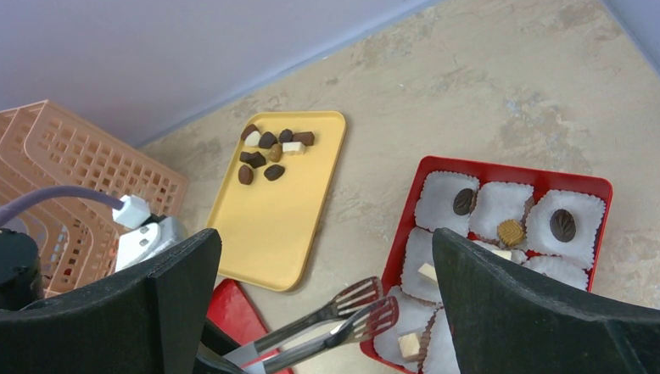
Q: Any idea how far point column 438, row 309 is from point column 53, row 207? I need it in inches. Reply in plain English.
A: 31.8 inches
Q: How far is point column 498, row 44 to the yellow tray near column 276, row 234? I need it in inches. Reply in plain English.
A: It's about 17.4 inches.
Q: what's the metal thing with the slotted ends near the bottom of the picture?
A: it looks like a pair of metal tongs with slotted tips.
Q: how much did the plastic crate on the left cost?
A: i can't tell what the crate cost just from looking at the photo.
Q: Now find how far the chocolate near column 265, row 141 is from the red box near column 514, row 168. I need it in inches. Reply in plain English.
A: Roughly 15.9 inches.
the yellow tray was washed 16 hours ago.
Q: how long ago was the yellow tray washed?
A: 16 hours ago
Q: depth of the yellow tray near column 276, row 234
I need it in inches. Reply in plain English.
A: 23.1 inches, roughly.
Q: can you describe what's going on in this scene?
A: a gripper is holding metal tongs over a speckled beige surface. there's a yellow tray with small dark and pale sweets on it, and a red box with white padded compartments holding more of them. a pinkish-brown plastic crate sits off to the left.
